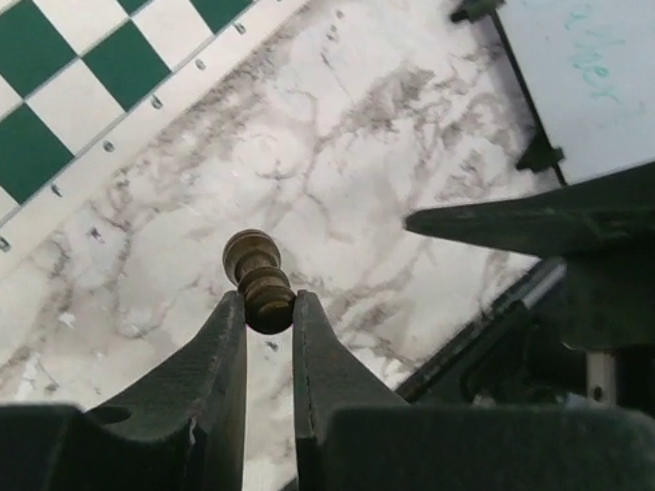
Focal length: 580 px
the point at x=278, y=14 depth value:
36.6 cm
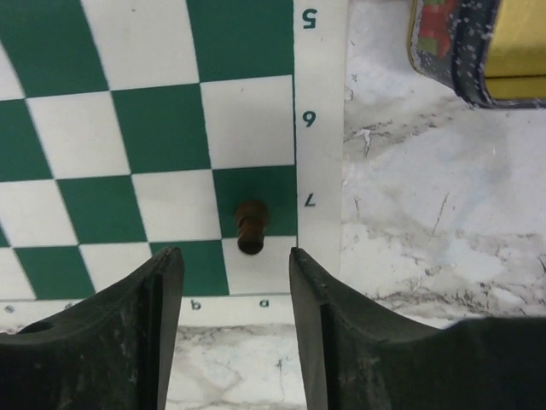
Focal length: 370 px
the point at x=537, y=161 depth value:
16.3 cm
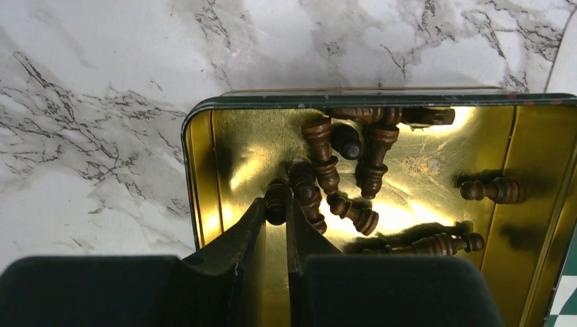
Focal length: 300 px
the point at x=64, y=180 depth value:
17.7 cm
